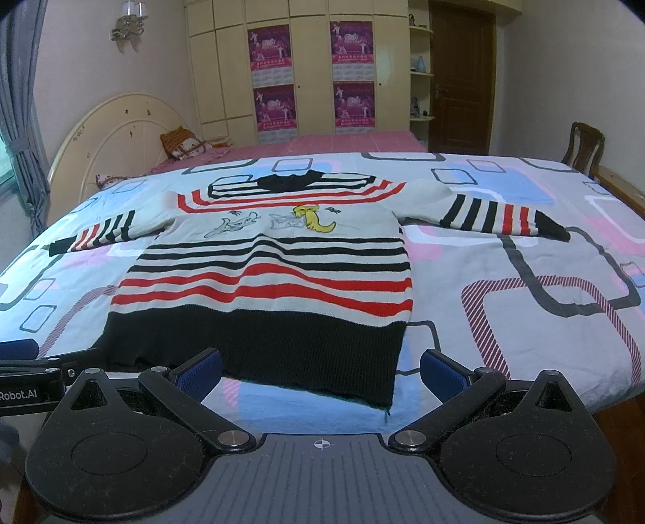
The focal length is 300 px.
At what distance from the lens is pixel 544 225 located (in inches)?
14.81

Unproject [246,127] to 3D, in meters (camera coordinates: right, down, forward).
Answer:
(-0.721, -1.461, 2.557)

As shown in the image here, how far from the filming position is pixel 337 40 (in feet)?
6.70

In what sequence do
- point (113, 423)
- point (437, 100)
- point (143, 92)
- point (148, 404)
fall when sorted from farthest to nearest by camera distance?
1. point (437, 100)
2. point (143, 92)
3. point (148, 404)
4. point (113, 423)

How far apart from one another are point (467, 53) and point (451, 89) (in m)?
0.52

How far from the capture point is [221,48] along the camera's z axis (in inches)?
80.61

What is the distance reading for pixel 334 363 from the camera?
0.22 meters

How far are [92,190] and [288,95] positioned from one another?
193.0 cm

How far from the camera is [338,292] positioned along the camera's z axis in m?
0.29

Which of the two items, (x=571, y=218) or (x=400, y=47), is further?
(x=400, y=47)

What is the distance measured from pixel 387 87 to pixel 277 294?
109.37 inches

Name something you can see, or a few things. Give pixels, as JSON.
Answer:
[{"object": "wooden chair", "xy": [584, 148]}]

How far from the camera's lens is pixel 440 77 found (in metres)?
2.50

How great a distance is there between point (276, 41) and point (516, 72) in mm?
2548

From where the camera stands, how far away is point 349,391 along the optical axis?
0.20 metres

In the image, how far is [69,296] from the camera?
0.32 m

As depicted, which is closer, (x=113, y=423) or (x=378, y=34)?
(x=113, y=423)

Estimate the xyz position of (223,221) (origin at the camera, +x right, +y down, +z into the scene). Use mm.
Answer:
(-155, -94, 454)
